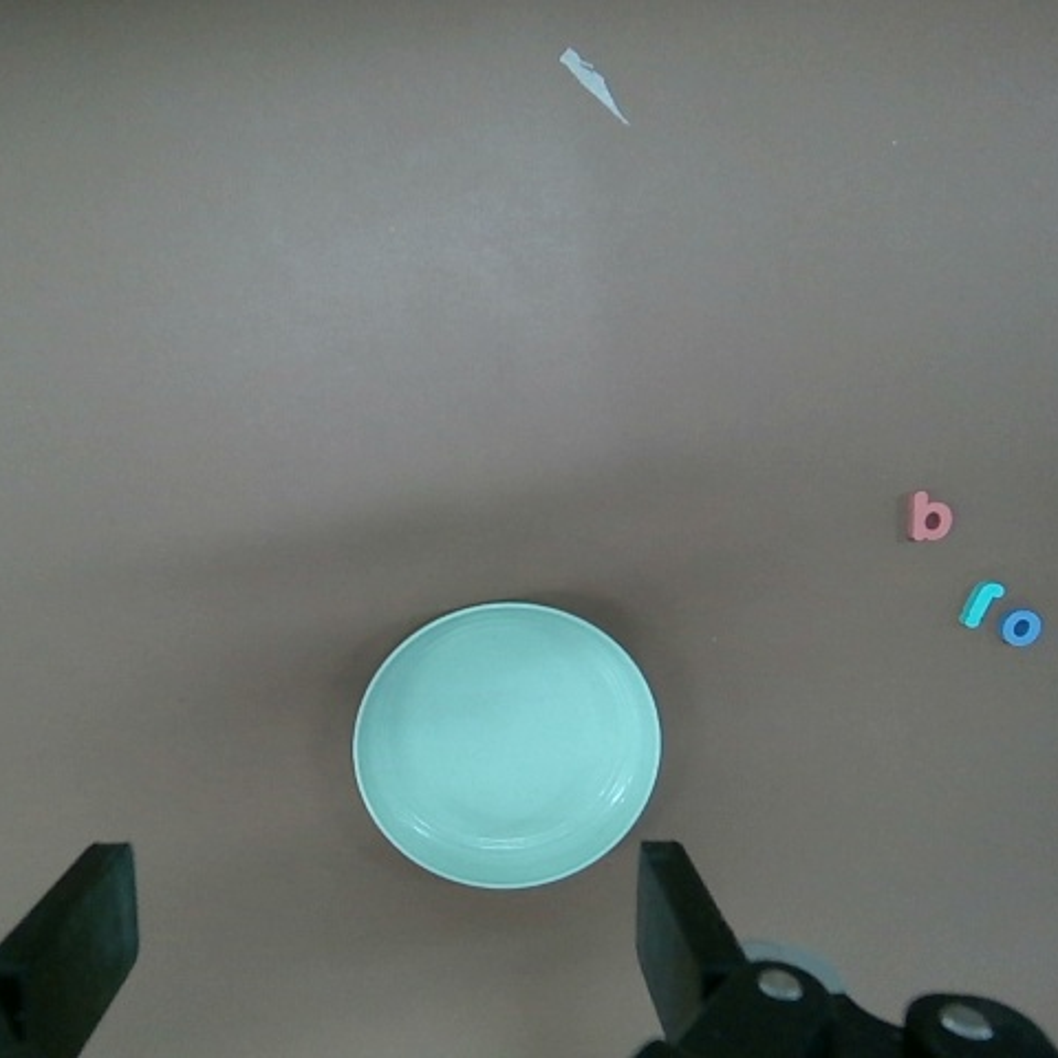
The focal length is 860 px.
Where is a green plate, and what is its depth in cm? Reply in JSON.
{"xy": [508, 737], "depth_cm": 56.7}
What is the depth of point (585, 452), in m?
0.539
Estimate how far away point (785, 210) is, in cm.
51.2
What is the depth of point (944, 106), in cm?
50.3
